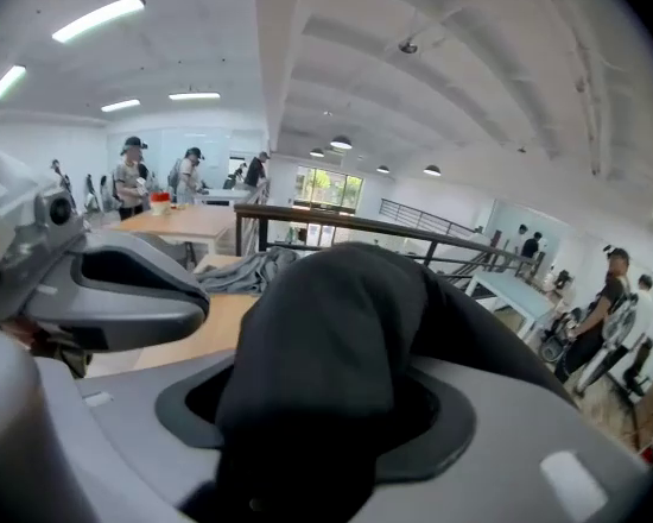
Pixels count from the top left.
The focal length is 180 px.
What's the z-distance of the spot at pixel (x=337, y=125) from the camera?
Roughly 561 cm.
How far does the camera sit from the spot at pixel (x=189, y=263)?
That's 139 cm.
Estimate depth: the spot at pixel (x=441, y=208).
Approximately 637 cm.
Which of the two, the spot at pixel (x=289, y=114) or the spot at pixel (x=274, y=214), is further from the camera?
The spot at pixel (x=289, y=114), it's more distant.
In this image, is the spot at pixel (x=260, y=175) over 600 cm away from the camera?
no
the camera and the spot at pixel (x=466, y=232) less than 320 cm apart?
no
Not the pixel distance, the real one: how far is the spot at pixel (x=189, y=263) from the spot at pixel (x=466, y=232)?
Looks like 748 cm.
